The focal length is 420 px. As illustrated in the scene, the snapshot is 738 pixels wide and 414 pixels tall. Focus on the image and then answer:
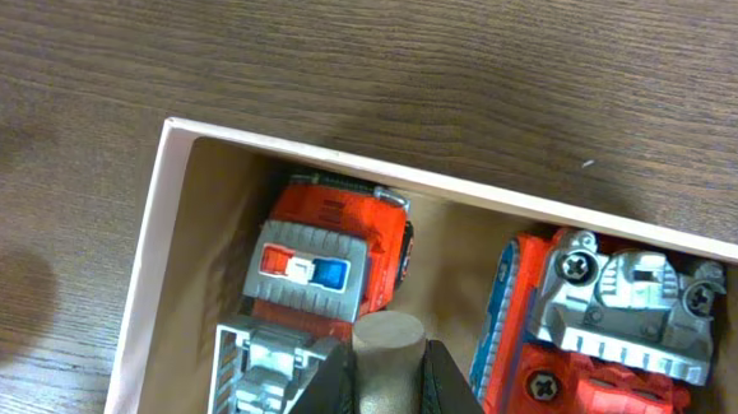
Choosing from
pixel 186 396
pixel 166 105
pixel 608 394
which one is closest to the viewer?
pixel 608 394

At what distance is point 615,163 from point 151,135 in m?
0.24

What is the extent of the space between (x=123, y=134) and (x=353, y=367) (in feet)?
0.70

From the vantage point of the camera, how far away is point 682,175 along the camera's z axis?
187mm

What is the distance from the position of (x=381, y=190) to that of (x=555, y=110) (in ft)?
0.31

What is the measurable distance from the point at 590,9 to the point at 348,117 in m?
0.13

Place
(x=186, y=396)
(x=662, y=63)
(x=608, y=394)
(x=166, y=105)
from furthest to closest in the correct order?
(x=166, y=105)
(x=662, y=63)
(x=186, y=396)
(x=608, y=394)

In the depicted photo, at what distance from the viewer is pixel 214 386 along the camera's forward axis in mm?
133

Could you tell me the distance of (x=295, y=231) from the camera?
0.14 meters

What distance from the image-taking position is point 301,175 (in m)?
0.18

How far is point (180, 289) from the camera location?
0.13 metres

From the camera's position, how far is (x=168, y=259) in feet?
0.40

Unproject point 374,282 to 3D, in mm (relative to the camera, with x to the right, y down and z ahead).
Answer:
(2, 28, 156)

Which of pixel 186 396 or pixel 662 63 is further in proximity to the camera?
pixel 662 63

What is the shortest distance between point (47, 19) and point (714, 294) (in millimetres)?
349

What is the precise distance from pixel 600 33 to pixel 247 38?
176 mm

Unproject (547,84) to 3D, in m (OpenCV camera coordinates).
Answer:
(0.085, -0.059, 0.197)

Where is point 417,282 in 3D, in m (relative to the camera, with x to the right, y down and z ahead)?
(0.024, 0.037, 0.201)

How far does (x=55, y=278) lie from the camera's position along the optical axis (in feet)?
0.77

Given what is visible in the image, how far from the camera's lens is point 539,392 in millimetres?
141

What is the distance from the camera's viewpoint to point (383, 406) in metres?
0.07

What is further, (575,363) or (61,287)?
(61,287)

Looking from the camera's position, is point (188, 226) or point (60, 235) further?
point (60, 235)
